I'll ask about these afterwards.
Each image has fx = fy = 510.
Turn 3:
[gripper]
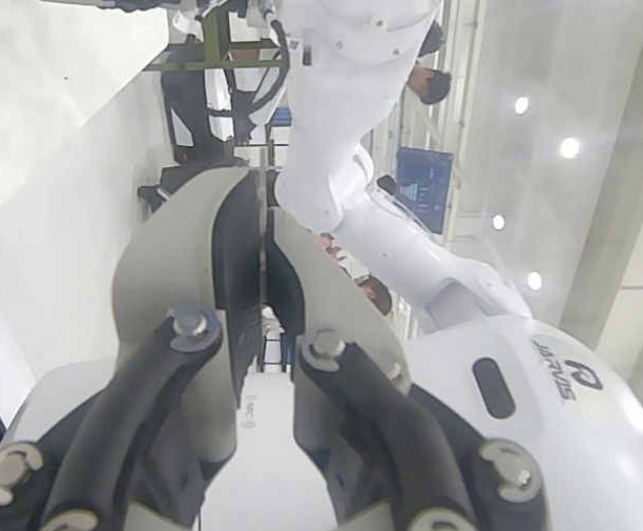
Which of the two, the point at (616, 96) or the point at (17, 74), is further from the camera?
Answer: The point at (616, 96) sits farther back.
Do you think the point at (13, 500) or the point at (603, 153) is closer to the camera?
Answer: The point at (13, 500) is in front.
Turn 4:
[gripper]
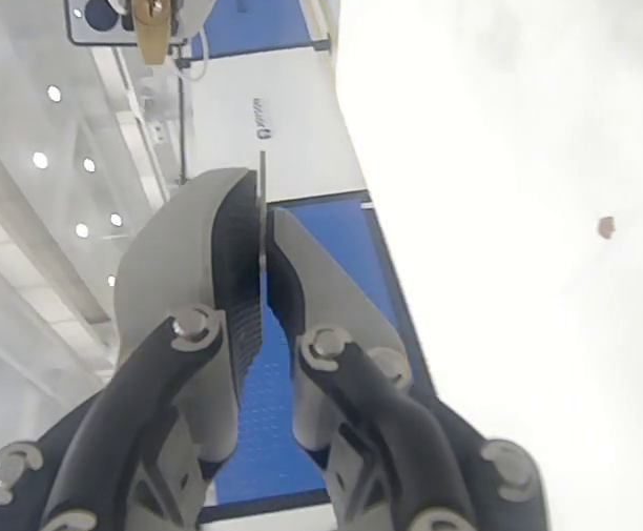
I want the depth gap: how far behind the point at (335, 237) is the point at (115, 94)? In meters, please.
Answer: It's 2.29 m farther away.
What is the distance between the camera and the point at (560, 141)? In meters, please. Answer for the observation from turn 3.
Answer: I'd estimate 5.14 m.
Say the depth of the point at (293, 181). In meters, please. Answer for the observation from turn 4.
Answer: 2.88 m from the camera.
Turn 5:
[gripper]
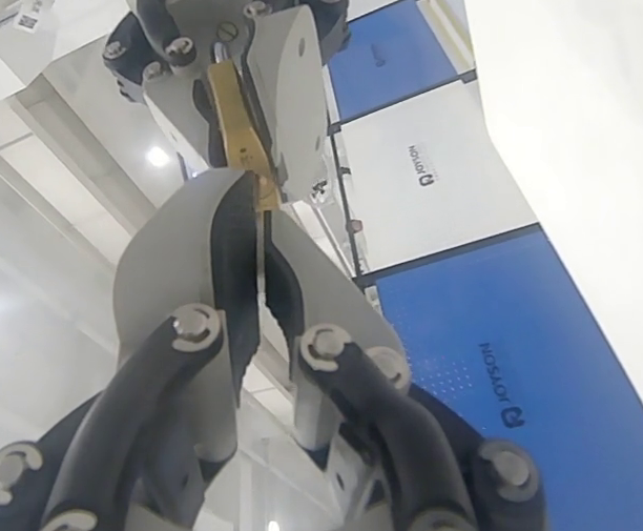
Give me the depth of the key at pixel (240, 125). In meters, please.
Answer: It's 0.15 m away.
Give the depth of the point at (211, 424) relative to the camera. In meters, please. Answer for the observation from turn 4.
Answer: Roughly 0.09 m from the viewpoint.
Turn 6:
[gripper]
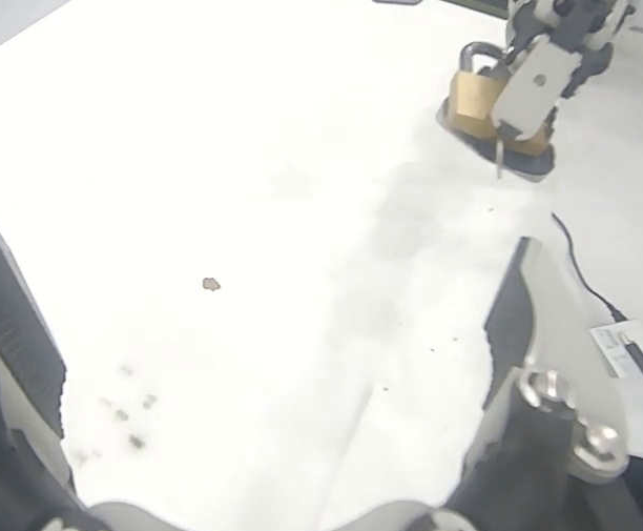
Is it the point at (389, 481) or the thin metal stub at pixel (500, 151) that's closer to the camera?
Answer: The thin metal stub at pixel (500, 151), by the look of it.
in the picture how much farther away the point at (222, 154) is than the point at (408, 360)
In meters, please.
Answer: Around 0.08 m, I think.
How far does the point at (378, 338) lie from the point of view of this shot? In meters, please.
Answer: The camera is 0.37 m from the point at (378, 338).
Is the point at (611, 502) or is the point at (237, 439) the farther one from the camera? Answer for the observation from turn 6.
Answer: The point at (237, 439) is more distant.
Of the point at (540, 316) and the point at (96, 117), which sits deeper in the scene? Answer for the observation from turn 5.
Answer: The point at (96, 117) lies farther out.
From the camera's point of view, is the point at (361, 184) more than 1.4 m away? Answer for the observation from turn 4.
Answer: Yep
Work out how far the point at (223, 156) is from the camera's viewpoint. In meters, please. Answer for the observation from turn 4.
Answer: Estimated at 2.93 m.
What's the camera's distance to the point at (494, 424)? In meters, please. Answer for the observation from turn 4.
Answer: 0.44 m from the camera.
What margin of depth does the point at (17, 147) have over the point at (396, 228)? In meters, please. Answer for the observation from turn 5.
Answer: My estimate is 0.95 m.
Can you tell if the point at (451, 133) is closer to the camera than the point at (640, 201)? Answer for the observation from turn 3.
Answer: Nope
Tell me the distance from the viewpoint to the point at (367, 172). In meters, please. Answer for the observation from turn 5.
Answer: Roughly 3.24 m from the viewpoint.
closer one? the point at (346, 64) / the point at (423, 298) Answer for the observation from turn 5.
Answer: The point at (423, 298), by the look of it.
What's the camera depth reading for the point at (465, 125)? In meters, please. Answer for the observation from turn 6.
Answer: 0.23 m, roughly.
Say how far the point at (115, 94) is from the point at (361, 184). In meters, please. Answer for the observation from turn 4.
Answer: Straight line: 3.42 m.
